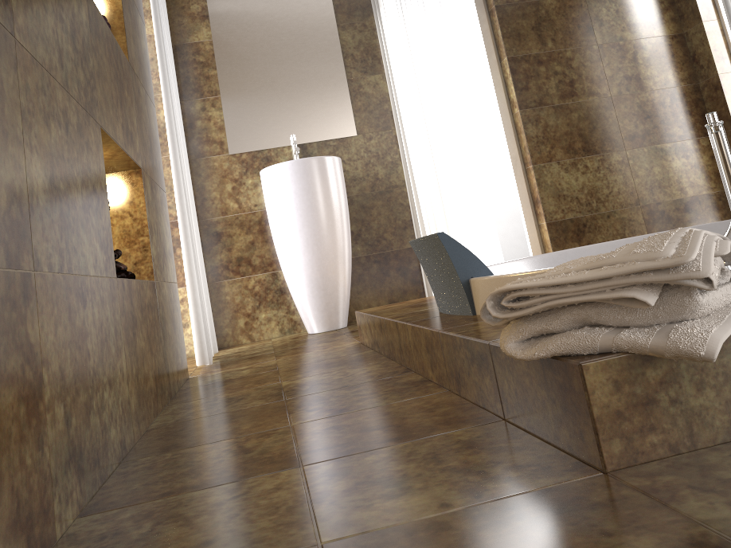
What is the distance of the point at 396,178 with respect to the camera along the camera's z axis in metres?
4.11

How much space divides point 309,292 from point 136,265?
1.57 m

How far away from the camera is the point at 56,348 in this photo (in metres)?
1.08

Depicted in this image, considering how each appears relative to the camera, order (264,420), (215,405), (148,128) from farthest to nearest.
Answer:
(148,128) → (215,405) → (264,420)

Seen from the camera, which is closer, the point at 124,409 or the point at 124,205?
the point at 124,409

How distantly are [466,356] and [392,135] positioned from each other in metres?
2.93

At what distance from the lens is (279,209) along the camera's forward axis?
11.9 feet

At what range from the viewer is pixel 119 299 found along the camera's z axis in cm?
158

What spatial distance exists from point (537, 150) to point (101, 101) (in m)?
3.16

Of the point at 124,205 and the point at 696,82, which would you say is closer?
the point at 124,205

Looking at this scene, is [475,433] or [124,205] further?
[124,205]

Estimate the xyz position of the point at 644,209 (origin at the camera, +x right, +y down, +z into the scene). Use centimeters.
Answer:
(174, -41, 434)

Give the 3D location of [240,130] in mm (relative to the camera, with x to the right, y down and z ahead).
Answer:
(-740, -835, 3967)

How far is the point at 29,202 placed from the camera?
100 cm

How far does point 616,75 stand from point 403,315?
9.88 ft

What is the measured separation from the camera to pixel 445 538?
0.77 m

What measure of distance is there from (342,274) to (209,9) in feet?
5.94

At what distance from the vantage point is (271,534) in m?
0.87

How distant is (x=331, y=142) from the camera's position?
4.05 metres

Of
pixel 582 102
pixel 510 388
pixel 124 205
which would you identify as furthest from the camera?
pixel 582 102

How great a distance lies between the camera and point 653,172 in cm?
436

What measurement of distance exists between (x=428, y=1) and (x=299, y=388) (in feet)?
9.99

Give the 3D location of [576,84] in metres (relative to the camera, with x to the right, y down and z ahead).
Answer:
(1.36, -1.21, 4.30)
